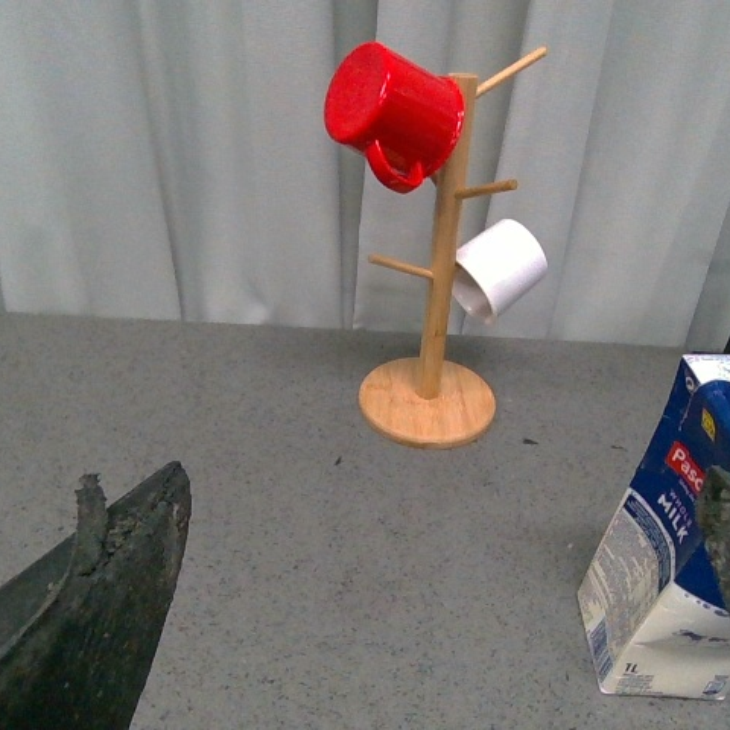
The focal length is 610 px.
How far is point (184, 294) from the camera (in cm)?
68.1
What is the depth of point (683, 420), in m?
0.298
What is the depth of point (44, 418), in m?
0.532
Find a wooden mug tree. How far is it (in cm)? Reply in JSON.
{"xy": [425, 402], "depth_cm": 56.4}
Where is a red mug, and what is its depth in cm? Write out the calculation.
Pixel: (399, 113)
Edges: (329, 88), (452, 150)
Span in the image = √((452 − 329)² + (150 − 88)²) = 138 px
Physical span ≈ 9.2 cm
Depth = focal length × physical span / span in the image = 610 × 9.2 / 138 = 40.7 cm
